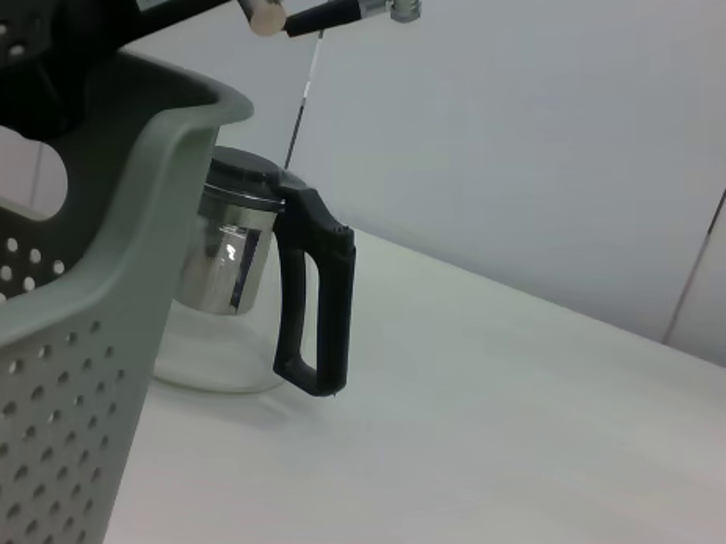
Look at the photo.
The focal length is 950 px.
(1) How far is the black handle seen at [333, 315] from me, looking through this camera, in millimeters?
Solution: 491
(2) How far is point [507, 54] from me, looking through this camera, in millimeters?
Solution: 855
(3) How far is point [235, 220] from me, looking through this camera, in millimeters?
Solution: 485
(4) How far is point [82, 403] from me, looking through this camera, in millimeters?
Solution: 235
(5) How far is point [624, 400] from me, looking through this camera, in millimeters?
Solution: 683
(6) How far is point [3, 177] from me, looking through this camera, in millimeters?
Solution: 583
